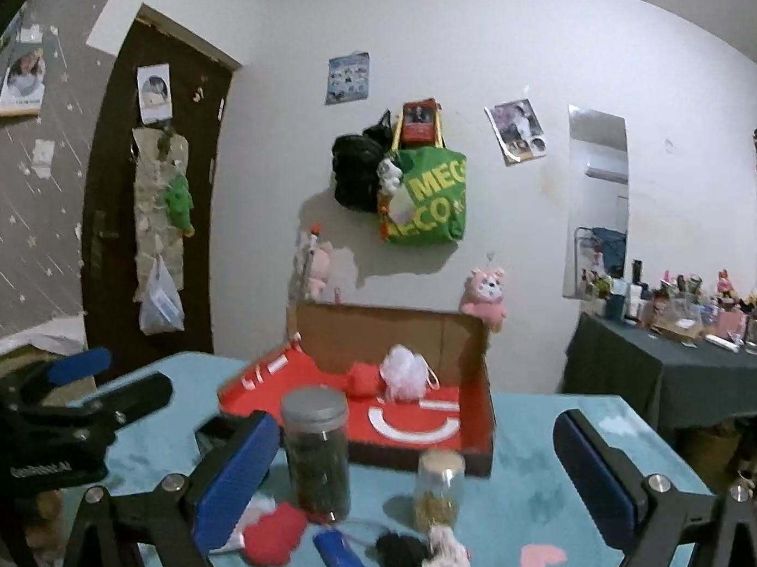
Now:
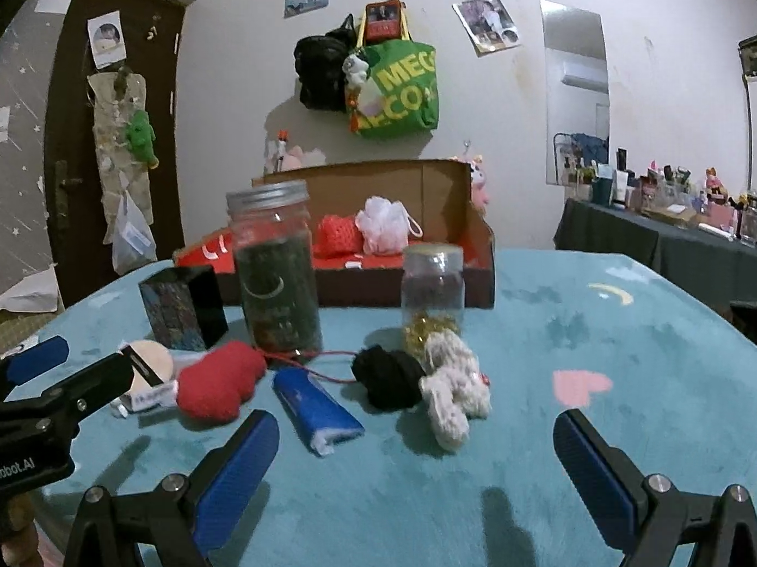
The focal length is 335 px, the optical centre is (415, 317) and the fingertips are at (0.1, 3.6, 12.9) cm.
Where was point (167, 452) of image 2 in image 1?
out of view
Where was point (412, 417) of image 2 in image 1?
out of view
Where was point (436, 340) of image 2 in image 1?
[436, 534]
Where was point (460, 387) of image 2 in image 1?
out of view
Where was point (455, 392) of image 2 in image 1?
out of view
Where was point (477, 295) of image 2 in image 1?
[477, 469]
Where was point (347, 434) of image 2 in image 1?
out of view
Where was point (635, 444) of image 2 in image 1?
out of view
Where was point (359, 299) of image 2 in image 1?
[380, 462]
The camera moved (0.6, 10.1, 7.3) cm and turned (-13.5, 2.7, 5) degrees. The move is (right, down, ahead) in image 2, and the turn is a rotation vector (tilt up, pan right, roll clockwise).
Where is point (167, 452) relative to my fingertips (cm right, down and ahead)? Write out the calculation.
Same point in image 1: out of view, so can't triangulate
Depth by eye ≈ 14.1 cm
Right of the camera ≈ -14.2 cm
Down from the camera ≈ 7.8 cm
Offset = (right, down, depth) - fingertips = (-14.2, 7.8, 14.1) - (0.1, 3.6, 12.9) = (-14.3, 4.2, 1.2) cm
Between the fingers? no
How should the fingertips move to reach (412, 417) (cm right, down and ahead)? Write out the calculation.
Same point in image 1: out of view, so can't triangulate
Depth by eye ≈ 18.2 cm
Right of the camera ≈ -0.2 cm
Down from the camera ≈ 5.6 cm
Offset = (right, down, depth) - fingertips = (-0.2, 5.6, 18.2) - (0.1, 3.6, 12.9) = (-0.3, 2.0, 5.3) cm
Between the fingers? no
